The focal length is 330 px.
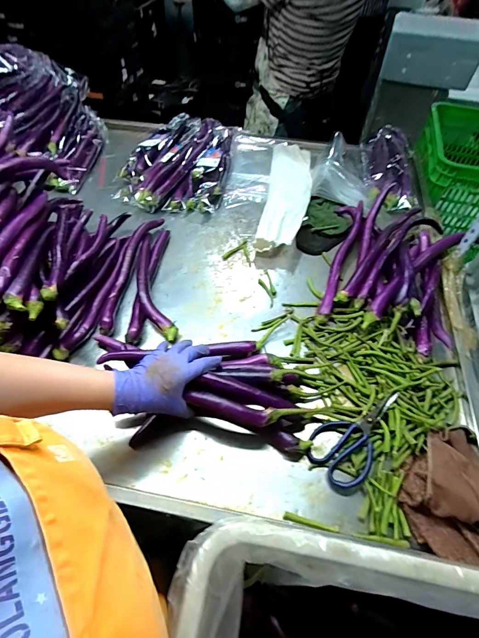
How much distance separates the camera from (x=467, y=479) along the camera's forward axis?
18.69 inches

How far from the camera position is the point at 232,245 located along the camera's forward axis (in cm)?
83.9

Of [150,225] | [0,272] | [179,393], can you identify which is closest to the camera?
[179,393]

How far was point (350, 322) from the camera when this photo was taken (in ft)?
2.187

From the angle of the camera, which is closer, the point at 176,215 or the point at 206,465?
the point at 206,465

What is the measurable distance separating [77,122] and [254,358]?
1079 millimetres

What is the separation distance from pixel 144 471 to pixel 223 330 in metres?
0.291

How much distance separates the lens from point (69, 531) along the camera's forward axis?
0.222 metres

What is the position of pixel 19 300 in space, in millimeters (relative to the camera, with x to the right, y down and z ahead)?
(-358, -30, 539)

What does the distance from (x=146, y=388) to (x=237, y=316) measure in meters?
0.281

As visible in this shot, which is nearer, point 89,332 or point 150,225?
point 89,332

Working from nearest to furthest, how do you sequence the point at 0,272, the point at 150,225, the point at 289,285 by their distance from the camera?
the point at 0,272, the point at 289,285, the point at 150,225

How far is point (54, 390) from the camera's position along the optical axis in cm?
42.8

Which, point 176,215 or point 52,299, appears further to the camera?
point 176,215

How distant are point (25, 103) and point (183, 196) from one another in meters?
0.672

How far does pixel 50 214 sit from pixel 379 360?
2.567ft

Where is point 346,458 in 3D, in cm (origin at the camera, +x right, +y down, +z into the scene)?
(16.9, 22.1, 52.2)

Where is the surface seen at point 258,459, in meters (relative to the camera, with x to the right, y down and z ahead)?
(0.030, 0.224, 0.526)

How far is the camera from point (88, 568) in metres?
0.215

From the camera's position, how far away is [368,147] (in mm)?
1051

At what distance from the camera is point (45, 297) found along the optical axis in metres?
0.572

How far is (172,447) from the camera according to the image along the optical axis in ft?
1.756

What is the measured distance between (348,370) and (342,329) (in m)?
0.086
